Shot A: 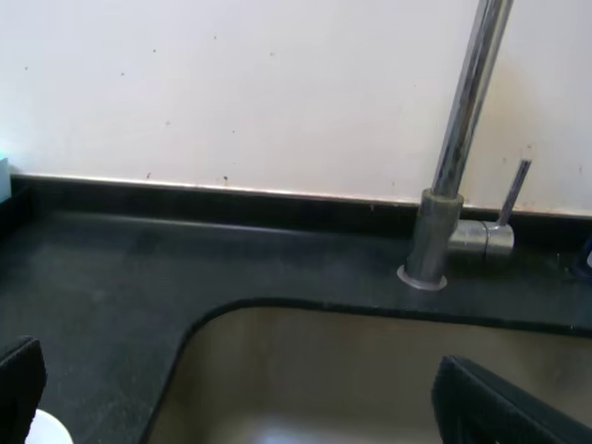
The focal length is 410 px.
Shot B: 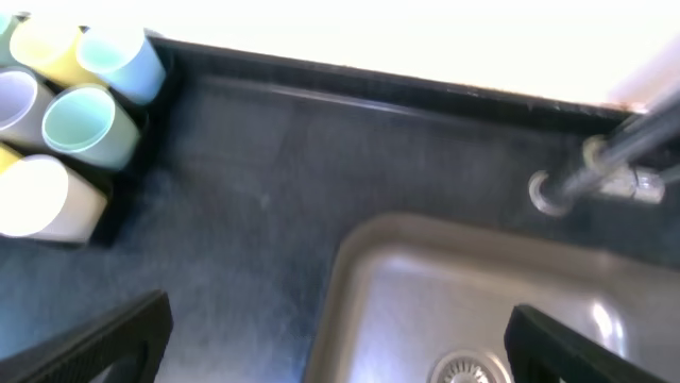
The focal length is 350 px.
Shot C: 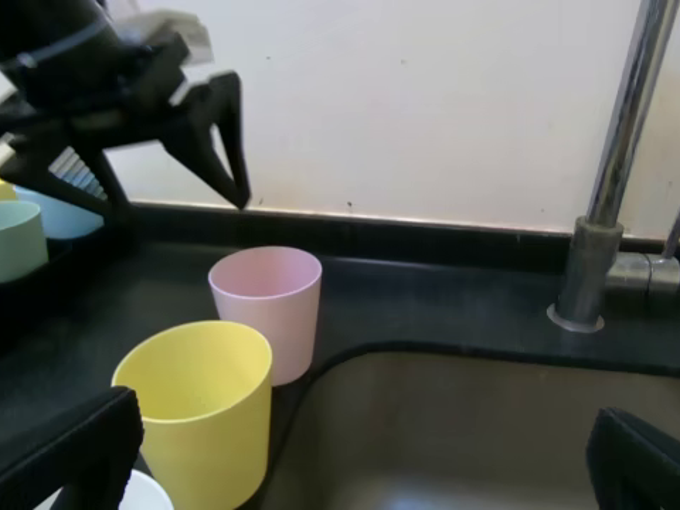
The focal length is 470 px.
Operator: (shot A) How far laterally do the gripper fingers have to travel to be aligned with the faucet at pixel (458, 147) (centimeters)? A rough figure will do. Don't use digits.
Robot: Right: eighteen centimetres
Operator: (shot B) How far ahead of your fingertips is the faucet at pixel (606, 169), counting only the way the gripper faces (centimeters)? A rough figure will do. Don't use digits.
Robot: Twenty centimetres
